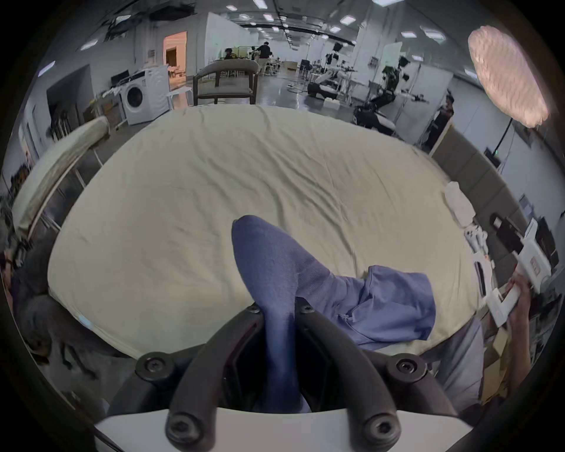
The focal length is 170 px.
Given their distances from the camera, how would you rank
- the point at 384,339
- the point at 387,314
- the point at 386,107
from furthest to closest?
the point at 386,107, the point at 387,314, the point at 384,339

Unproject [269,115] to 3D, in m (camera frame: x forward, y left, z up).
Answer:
(0.722, 0.067, 0.562)

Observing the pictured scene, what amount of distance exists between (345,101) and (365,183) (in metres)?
4.01

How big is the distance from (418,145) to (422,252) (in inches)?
116.48

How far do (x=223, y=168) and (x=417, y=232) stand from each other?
608 mm

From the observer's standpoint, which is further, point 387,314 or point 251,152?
point 251,152

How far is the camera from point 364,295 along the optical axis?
0.26 m

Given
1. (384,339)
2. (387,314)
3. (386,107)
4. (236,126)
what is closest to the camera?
(384,339)

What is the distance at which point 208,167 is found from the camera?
0.42 m

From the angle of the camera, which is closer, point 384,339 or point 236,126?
point 384,339

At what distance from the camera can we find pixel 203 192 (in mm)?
370

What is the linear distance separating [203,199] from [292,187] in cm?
21.9

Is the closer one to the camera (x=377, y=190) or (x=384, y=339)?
(x=384, y=339)

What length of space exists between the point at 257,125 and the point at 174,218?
20.91 inches

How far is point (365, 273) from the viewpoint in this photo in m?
0.31

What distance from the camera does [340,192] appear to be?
0.44 meters

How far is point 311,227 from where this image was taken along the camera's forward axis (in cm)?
35.5

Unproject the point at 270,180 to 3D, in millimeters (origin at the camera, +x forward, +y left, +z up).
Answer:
(422, 32, 120)

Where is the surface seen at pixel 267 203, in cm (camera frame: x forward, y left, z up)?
(37.7, 3.5, 5.1)

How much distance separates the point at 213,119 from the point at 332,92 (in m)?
3.62

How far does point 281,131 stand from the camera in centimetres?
61.1

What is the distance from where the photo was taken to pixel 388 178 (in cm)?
54.3

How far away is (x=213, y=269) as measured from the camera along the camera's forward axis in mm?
275
